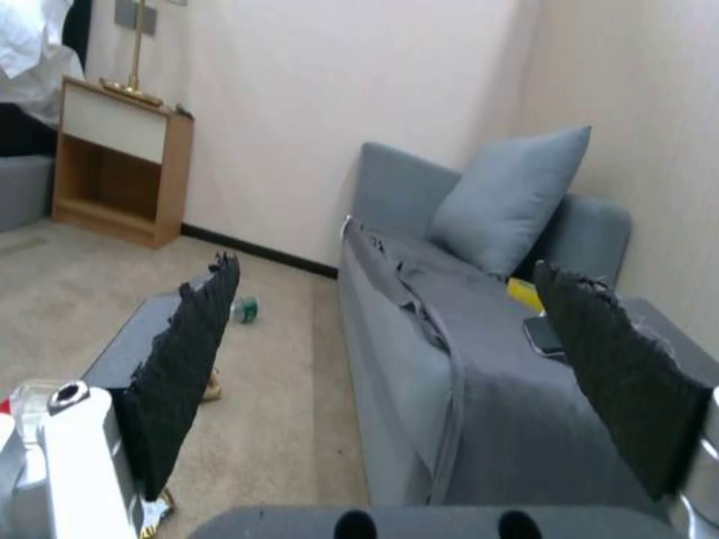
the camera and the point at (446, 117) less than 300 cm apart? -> yes
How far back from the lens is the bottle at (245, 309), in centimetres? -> roughly 119.7 cm
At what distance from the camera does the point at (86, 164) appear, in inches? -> roughly 62.5 in
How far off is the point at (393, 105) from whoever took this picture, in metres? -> roughly 1.896 m
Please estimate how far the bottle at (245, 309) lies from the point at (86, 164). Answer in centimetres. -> roughly 101.5 cm
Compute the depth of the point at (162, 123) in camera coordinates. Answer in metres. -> roughly 1.465 m
